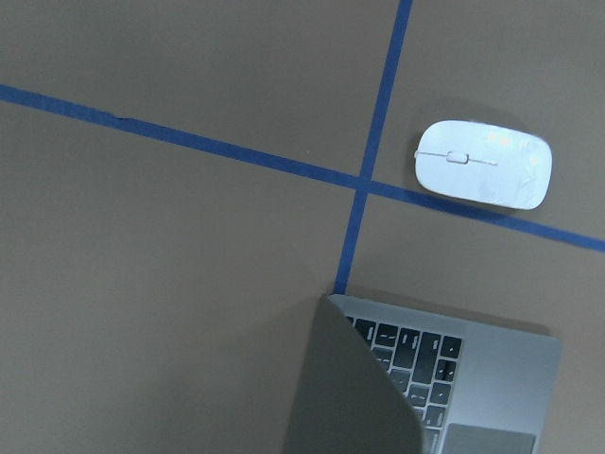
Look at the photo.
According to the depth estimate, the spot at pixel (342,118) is 13.0 inches from the camera.
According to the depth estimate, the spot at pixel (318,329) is 13.0 inches from the camera.
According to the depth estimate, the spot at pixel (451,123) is 13.0 inches from the camera.
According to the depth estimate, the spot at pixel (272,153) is 12.7 inches from the camera.
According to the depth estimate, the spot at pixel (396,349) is 13.3 inches from the camera.
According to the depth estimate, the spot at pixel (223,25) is 12.1 inches from the camera.
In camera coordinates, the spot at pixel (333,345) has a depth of 11.8 inches.
